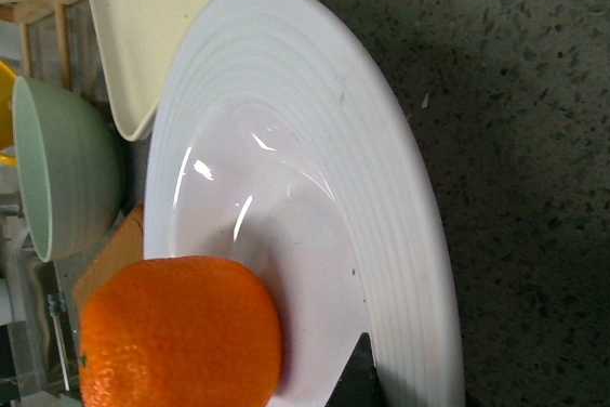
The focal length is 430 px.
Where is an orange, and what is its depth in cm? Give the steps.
Location: (181, 342)
Opposite edges: (80, 352), (280, 352)
Size in pixels = 280 - 80 = 200 px
True size ≈ 6.7 cm
Distance from the camera = focal length · true size / size in pixels = 430 · 6.7 / 200 = 14.4 cm
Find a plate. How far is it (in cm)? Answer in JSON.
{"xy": [287, 171], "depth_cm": 14.7}
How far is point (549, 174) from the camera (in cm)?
10.3
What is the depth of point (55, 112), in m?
0.318
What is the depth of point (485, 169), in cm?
11.5
